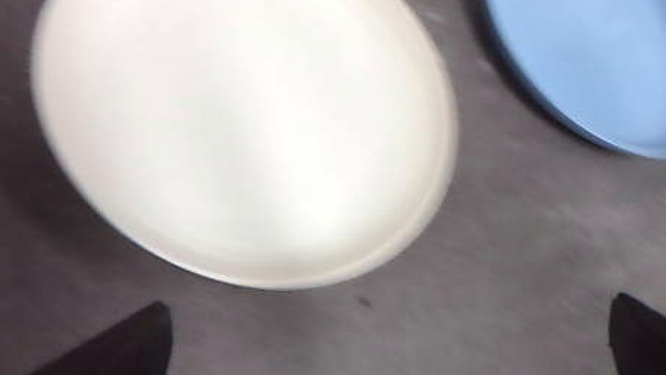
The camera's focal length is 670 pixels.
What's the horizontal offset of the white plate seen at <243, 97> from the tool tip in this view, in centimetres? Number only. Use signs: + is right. -7.9
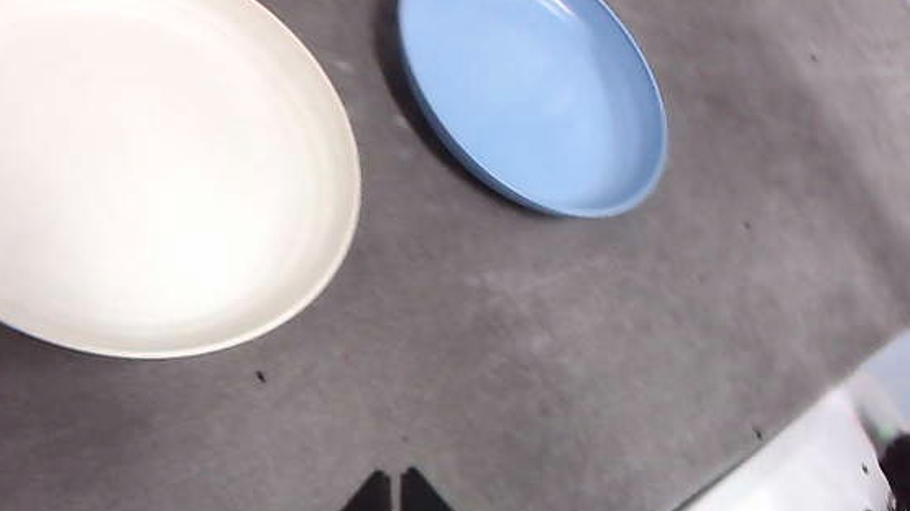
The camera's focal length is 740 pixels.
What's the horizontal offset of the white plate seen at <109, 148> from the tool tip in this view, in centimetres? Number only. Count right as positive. -12.9
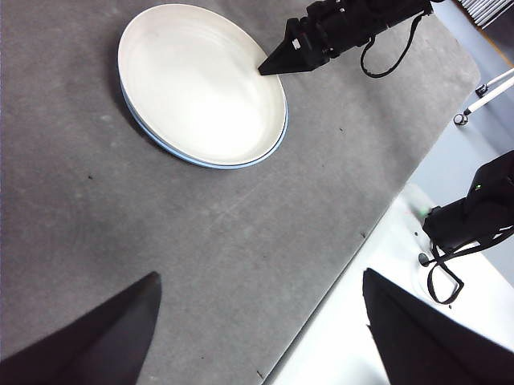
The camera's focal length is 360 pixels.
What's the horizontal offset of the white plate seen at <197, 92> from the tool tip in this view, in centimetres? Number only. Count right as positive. -8.1
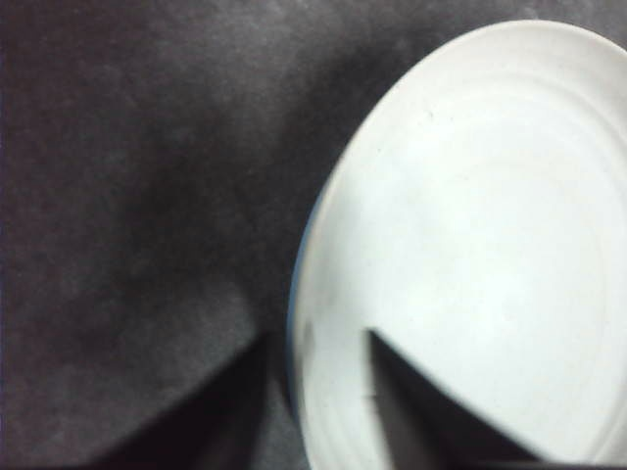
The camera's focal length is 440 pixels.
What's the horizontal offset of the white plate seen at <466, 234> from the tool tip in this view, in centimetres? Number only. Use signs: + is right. +5.6
